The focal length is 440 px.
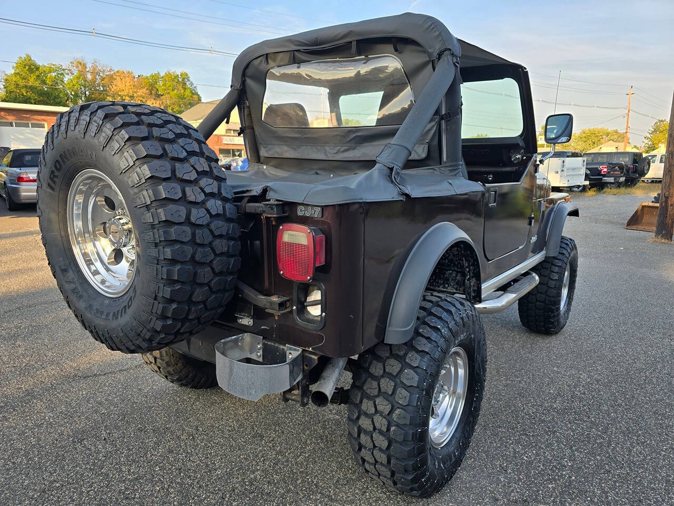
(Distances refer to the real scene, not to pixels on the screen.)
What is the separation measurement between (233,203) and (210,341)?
30.4 inches

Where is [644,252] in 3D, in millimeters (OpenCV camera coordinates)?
(5734, -5, 8258)

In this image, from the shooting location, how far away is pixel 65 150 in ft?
6.64

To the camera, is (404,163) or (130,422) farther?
(130,422)

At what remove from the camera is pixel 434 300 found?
227cm

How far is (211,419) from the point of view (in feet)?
9.29

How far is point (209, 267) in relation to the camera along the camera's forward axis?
1.78 m

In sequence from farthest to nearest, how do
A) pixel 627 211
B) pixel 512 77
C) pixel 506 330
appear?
pixel 627 211, pixel 506 330, pixel 512 77

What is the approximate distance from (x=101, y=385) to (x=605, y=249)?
888 cm

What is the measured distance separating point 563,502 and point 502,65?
317cm

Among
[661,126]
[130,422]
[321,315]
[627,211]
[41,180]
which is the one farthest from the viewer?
[661,126]

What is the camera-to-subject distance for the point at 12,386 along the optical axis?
3.18 metres

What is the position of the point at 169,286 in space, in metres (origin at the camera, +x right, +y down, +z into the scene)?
(-0.65, 0.13, 1.72)

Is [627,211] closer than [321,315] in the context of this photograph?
No

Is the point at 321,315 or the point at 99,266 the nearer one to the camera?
the point at 321,315

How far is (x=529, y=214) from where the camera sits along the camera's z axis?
364cm

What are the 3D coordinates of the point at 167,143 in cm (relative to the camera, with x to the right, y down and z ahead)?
(-70, -45, 183)

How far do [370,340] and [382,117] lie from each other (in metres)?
1.37

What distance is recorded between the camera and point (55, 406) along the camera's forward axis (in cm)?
294

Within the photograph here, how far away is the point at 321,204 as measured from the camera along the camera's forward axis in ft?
5.68

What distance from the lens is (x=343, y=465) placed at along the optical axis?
2.41 metres

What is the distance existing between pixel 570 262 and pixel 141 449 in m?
4.07

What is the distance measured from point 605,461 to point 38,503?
2.94 meters
